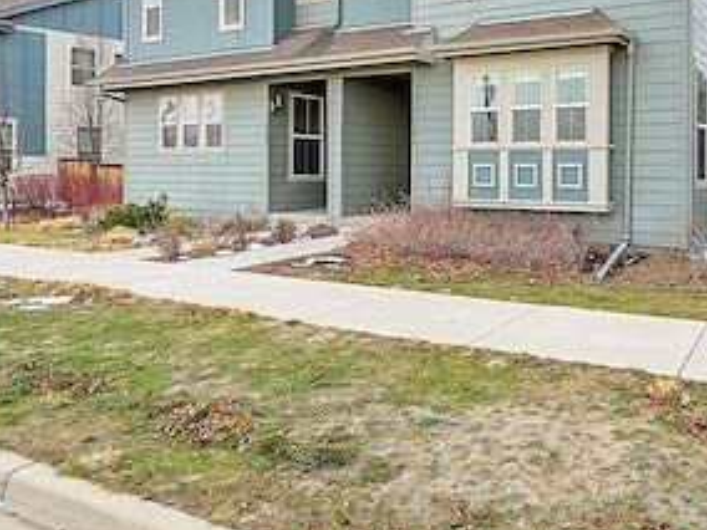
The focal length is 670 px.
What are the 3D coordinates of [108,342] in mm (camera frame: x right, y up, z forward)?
(-2092, -635, 7035)

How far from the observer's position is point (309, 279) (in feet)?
32.2

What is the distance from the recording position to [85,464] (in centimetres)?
433

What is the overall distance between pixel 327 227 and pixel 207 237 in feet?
7.79

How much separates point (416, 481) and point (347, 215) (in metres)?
11.5

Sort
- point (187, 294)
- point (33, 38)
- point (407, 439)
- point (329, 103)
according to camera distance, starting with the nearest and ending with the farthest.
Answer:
point (407, 439)
point (187, 294)
point (329, 103)
point (33, 38)

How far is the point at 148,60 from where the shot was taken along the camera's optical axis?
62.7 ft

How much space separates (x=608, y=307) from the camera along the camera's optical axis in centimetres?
714

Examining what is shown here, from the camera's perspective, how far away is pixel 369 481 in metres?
3.69

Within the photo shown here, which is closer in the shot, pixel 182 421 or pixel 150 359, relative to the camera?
pixel 182 421

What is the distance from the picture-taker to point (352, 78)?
14528 millimetres

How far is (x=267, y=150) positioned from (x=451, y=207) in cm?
571

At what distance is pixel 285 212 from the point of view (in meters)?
16.6

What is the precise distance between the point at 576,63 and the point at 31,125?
88.6ft

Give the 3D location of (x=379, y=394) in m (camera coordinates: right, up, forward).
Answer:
(0.23, -0.89, 4.98)

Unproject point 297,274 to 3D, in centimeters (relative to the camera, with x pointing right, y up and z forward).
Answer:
(-70, -9, 1035)

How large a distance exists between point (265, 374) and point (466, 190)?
24.1ft

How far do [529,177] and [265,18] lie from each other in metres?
8.25

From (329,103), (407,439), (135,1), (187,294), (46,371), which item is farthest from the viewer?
(135,1)

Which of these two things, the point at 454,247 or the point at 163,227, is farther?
the point at 163,227

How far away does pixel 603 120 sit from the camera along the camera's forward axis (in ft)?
33.6

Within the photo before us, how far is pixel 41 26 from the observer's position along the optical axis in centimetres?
3154

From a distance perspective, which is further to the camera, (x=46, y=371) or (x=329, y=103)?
(x=329, y=103)
